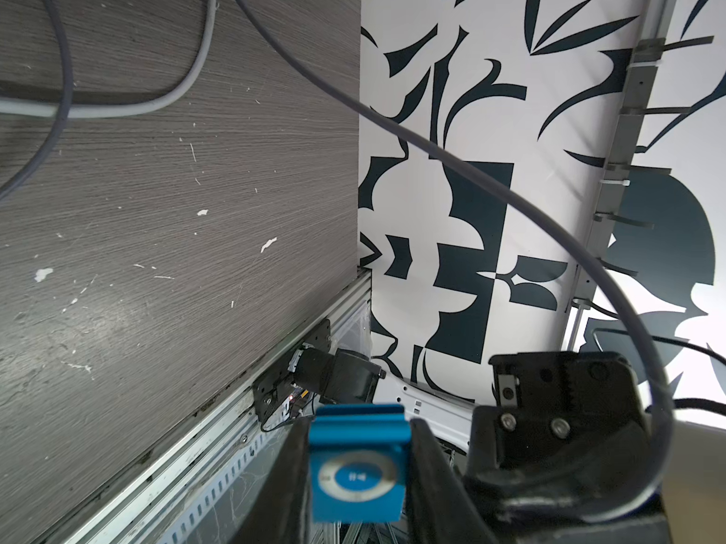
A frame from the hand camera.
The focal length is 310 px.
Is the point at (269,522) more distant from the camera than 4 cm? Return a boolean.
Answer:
True
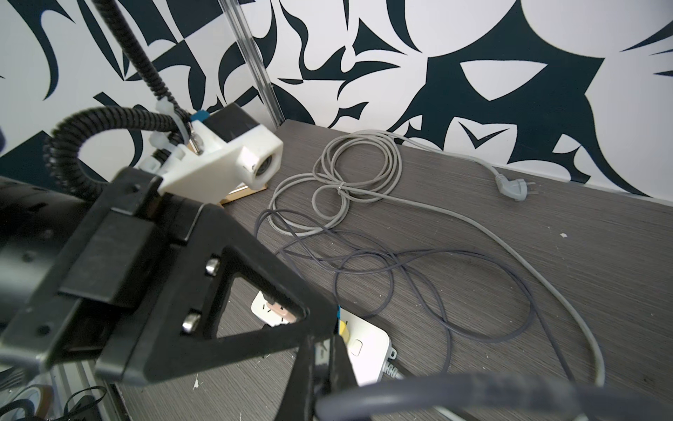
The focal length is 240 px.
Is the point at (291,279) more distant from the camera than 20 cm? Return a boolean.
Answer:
False
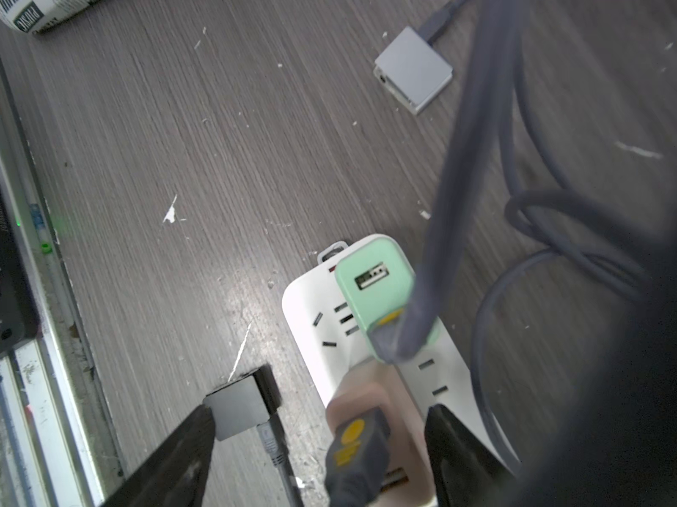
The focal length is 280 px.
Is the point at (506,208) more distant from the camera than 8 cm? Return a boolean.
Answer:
True
